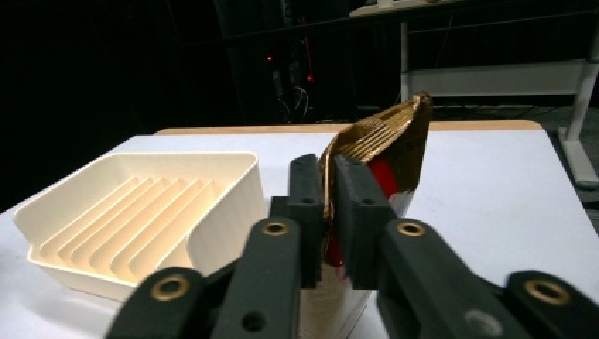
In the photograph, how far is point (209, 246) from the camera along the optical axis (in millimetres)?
237

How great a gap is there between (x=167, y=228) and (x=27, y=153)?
1.205m

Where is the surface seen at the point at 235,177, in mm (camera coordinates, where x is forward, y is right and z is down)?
(325, -67, 8)

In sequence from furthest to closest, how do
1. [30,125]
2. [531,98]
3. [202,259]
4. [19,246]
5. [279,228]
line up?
[531,98]
[30,125]
[19,246]
[202,259]
[279,228]

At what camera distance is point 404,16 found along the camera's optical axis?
0.987m

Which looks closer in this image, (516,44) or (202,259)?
(202,259)

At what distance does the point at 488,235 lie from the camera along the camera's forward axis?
0.277m

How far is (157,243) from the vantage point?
0.269 m

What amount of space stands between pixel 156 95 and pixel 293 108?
87.1 cm

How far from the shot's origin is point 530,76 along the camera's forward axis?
1.424 meters

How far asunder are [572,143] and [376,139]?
1288 mm

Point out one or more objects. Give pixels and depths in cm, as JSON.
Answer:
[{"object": "packet", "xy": [384, 134], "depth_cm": 12.1}, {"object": "tray", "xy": [143, 205], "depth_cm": 33.8}]

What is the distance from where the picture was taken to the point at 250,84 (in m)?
1.621

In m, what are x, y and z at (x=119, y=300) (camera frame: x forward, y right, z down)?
(0.287, -0.169, 0.123)

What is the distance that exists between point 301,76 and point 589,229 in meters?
2.003

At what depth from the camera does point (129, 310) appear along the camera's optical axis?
51 millimetres

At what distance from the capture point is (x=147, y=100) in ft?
4.981

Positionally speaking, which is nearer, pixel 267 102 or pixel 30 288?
pixel 30 288
